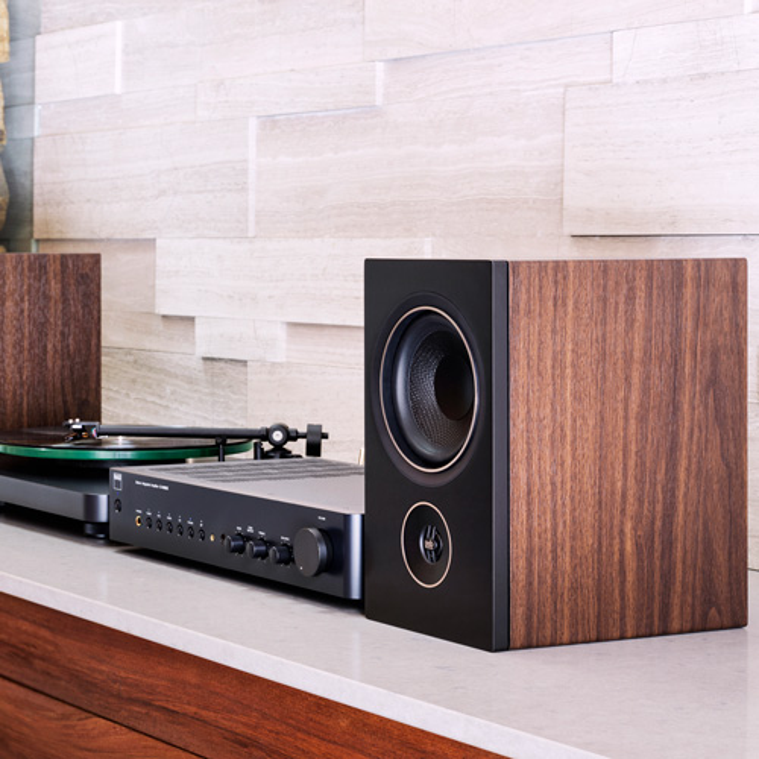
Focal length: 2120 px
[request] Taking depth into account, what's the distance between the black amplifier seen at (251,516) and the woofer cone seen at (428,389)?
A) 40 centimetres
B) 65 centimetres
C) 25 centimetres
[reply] C
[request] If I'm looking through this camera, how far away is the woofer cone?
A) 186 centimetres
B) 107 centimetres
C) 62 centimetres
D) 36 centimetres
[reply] A
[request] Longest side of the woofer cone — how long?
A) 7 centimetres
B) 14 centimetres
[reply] B
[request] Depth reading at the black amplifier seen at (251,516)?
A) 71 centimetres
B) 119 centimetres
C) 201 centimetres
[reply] C
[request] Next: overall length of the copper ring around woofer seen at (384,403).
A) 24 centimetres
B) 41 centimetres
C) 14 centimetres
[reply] C
